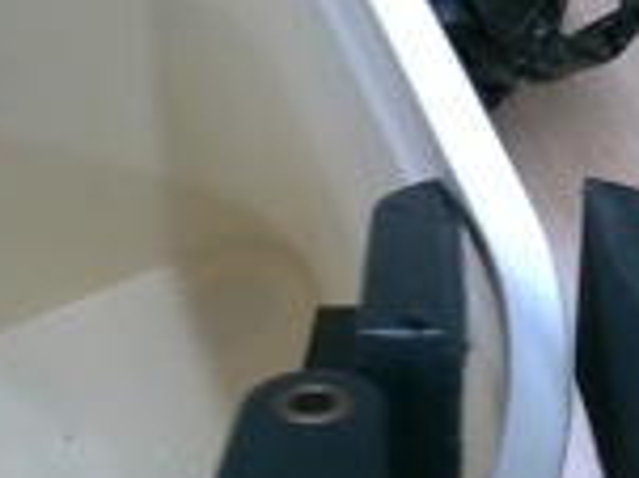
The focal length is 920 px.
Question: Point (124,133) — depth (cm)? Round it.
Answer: Roughly 28 cm.

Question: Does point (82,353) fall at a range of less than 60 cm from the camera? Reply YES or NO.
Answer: YES.

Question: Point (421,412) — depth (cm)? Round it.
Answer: Its depth is about 8 cm.

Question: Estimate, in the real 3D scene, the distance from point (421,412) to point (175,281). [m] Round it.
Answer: That's roughly 0.28 m.

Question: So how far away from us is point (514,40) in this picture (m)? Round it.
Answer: It's roughly 0.36 m from the lens.

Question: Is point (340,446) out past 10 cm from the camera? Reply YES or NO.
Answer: NO.

